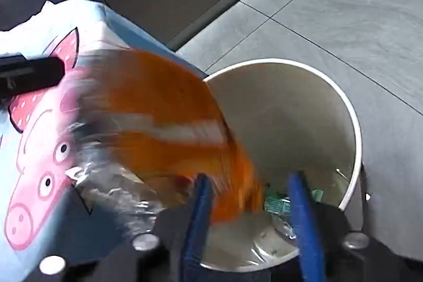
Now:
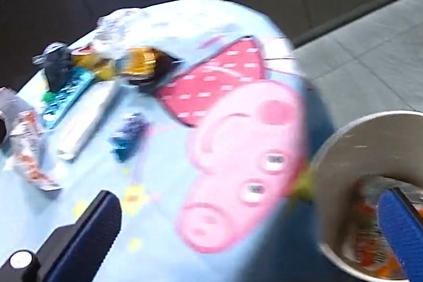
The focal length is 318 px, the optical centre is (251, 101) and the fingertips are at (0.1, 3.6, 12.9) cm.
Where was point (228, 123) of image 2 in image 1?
[40, 121]
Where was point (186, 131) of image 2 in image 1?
[19, 138]
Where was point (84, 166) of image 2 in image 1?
out of view
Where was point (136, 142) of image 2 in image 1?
out of view
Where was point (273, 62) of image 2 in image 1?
[84, 48]
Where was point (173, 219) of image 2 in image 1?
[3, 221]
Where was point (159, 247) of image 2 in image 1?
out of view
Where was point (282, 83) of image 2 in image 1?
[83, 68]
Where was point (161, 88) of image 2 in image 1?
[13, 100]
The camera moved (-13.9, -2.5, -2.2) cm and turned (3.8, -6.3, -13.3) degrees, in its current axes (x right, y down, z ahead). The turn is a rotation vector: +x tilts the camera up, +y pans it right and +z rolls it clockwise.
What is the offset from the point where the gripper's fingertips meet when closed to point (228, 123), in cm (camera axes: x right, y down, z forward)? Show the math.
Same point in image 1: (40, 121)
Lens distortion: too large to triangulate
Estimated depth ≈ 27.5 cm
Right of the camera = (x - centre x) · depth / focal length = (228 - 251) · 27.5 / 318 = -2.0 cm
Down from the camera = (y - centre y) · depth / focal length = (123 - 101) · 27.5 / 318 = 1.9 cm
From the fingertips = (right, down, depth) - fingertips = (-2.0, 1.9, 27.5) - (0.1, 3.6, 12.9) = (-2.1, -1.7, 14.6) cm
Between the fingers? no
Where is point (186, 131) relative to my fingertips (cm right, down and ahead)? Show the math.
Same point in image 1: (19, 138)
Lens distortion: too large to triangulate
Estimated depth ≈ 28.6 cm
Right of the camera ≈ -6.0 cm
Down from the camera ≈ 2.8 cm
From the fingertips = (right, down, depth) - fingertips = (-6.0, 2.8, 28.6) - (0.1, 3.6, 12.9) = (-6.1, -0.8, 15.7) cm
Between the fingers? no
